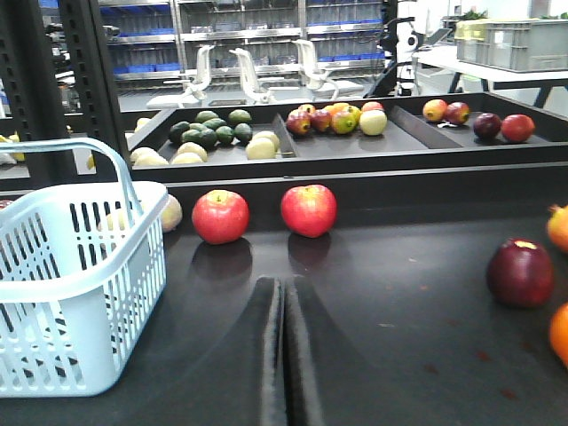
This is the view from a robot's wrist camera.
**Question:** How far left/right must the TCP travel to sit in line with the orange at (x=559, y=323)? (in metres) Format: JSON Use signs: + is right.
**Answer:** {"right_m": 0.287}

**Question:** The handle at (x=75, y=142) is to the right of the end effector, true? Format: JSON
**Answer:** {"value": false}

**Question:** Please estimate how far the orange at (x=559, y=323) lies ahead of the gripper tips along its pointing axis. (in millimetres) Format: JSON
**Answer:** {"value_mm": 270}

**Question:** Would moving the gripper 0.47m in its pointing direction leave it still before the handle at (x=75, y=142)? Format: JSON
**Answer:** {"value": false}

